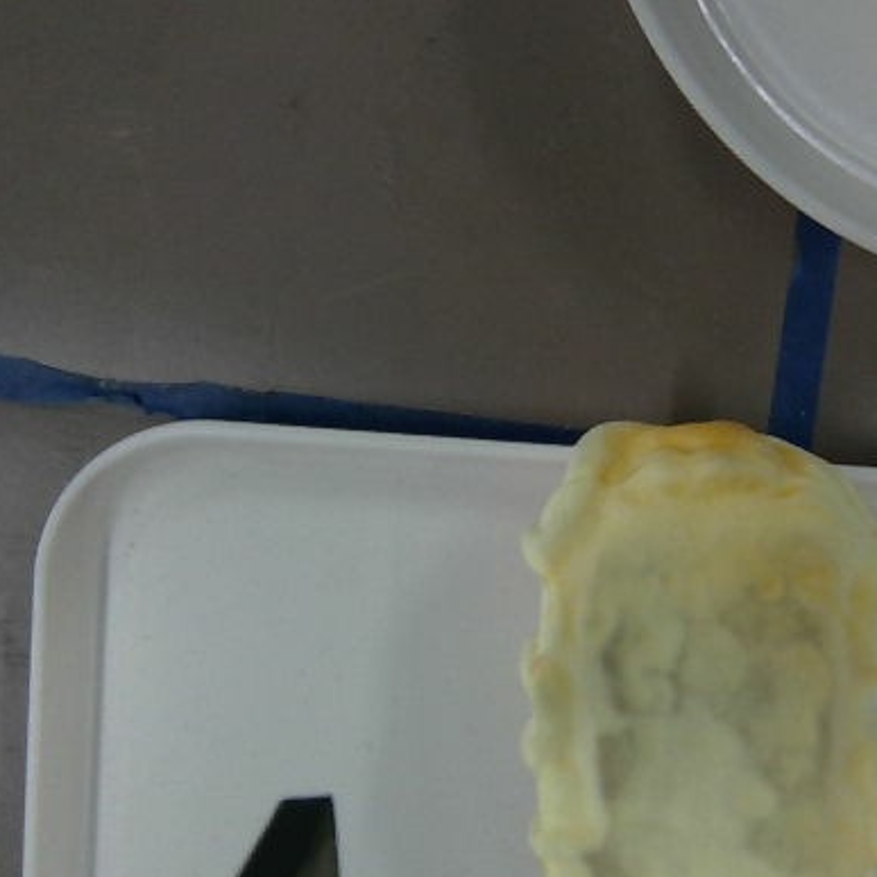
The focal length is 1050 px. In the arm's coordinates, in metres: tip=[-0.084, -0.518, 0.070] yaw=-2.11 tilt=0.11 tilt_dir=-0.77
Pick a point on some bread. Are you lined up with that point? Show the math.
Bread: pixel (717, 662)
Where the gripper would land: (637, 758)
Offset right in the picture ≈ 0.014 m
Offset up in the picture ≈ 0.017 m
Picture right, in the arm's axes = (cos(yaw), sin(yaw)) = (cos(-2.11), sin(-2.11)) = (-0.513, -0.858)
Picture up, in the arm's axes = (-sin(yaw), cos(yaw)) = (0.858, -0.513)
Move = offset right × picture right + offset up × picture up = 0.014 × (-0.513, -0.858) + 0.017 × (0.858, -0.513) = (0.007, -0.021) m
Target = tip + move = (-0.084, -0.518) + (0.007, -0.021) = (-0.077, -0.539) m
Length of the move = √(0.007² + (-0.021)²) = 0.022 m
Lined up (within 0.02 m)? 0.022 ≥ 0.02, so no
